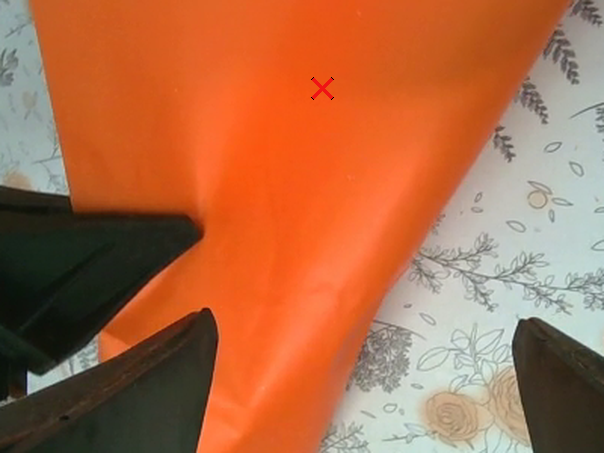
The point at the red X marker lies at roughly twenty-one centimetres from the camera.
